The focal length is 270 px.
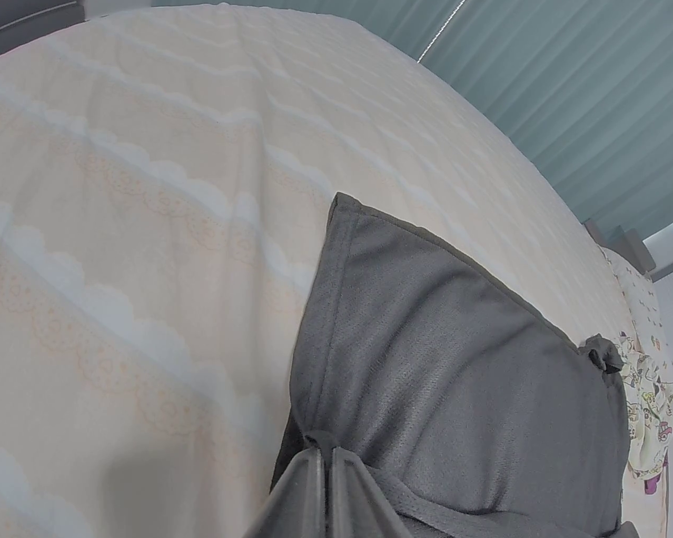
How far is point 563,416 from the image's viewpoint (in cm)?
19.7

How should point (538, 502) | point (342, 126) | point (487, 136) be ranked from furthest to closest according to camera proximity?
point (487, 136) → point (342, 126) → point (538, 502)

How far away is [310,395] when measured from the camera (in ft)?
0.349

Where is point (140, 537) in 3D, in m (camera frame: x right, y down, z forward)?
(-0.067, 0.088, 0.051)

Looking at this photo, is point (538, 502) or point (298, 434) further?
point (538, 502)

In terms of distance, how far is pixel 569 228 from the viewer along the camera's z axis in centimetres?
74.9

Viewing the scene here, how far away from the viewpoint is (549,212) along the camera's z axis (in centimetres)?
63.4

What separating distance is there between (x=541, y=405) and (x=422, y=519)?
6.50 inches

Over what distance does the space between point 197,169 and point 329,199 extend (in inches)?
3.38

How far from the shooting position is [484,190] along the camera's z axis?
1.233 ft

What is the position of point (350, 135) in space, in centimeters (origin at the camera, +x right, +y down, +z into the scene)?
(1.4, -13.0, 25.7)

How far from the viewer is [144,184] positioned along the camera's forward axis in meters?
0.126

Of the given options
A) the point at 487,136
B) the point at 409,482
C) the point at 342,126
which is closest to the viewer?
the point at 409,482

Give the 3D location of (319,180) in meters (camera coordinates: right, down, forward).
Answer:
(-0.011, -0.063, 0.193)

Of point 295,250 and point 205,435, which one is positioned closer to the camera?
point 205,435

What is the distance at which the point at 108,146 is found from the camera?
0.129 m

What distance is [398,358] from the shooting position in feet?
0.444

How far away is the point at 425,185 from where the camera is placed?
0.274 metres

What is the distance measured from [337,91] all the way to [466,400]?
352 mm

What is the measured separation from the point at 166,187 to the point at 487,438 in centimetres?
23.8

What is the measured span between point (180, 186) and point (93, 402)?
0.374 feet

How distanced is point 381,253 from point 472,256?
12.6 cm
